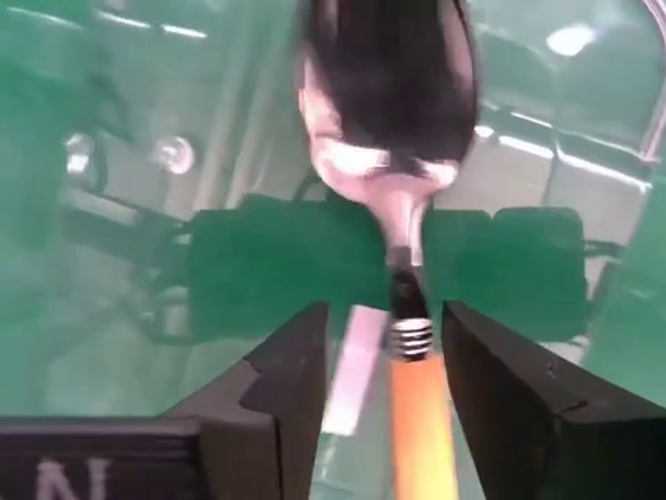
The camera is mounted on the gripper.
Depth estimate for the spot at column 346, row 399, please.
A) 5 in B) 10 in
A

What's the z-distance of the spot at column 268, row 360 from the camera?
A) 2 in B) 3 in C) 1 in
B

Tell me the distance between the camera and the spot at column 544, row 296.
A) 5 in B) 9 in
A

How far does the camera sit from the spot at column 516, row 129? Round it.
5 in

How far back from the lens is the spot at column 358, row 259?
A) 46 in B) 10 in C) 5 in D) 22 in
C

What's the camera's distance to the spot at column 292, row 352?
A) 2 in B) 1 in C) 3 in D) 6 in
C

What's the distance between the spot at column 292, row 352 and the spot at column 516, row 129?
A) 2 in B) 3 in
B

